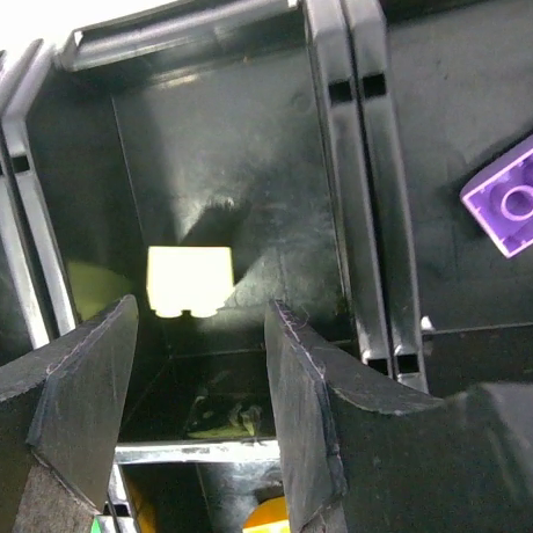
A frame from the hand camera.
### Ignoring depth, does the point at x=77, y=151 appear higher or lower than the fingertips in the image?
In the image, the point at x=77, y=151 appears higher than the fingertips.

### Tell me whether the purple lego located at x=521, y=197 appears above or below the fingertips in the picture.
In the picture, the purple lego located at x=521, y=197 is above the fingertips.

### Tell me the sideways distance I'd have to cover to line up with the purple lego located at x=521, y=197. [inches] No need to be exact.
Roughly 5 inches to the right for the purple lego located at x=521, y=197.

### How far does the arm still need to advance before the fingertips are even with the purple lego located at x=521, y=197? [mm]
50 millimeters in the pointing direction.

